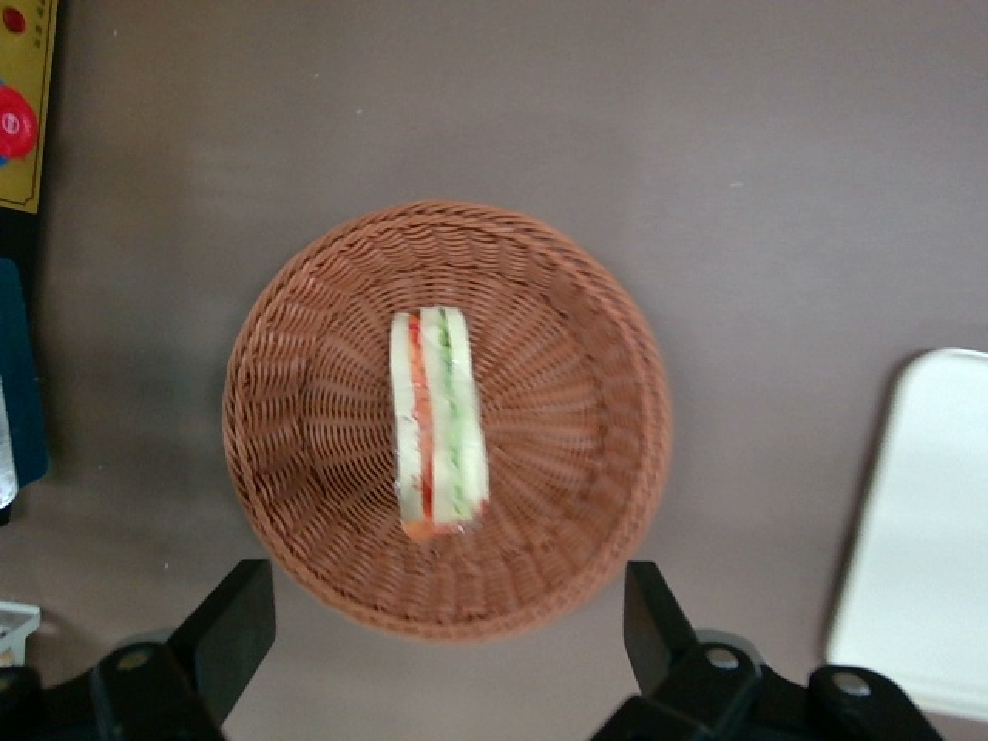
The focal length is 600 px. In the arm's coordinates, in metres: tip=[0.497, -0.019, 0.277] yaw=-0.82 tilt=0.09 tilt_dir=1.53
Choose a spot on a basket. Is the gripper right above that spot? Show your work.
Basket: at (567, 366)
Spot straight below the gripper: (503, 414)
Error right in the picture ≈ 0.046 m
Error up in the picture ≈ 0.034 m
Picture right, in the arm's axes = (cos(yaw), sin(yaw)) = (cos(-0.82), sin(-0.82)) = (0.682, -0.731)
Picture up, in the arm's axes = (-sin(yaw), cos(yaw)) = (0.731, 0.682)
Move = error right × picture right + error up × picture up = 0.046 × (0.682, -0.731) + 0.034 × (0.731, 0.682) = (0.056, -0.010) m
Target = tip + move = (0.497, -0.019) + (0.056, -0.010) = (0.553, -0.029) m
Length of the move = √(0.056² + (-0.010)²) = 0.057 m
Lined up (within 0.02 m)? 0.057 ≥ 0.02, so no
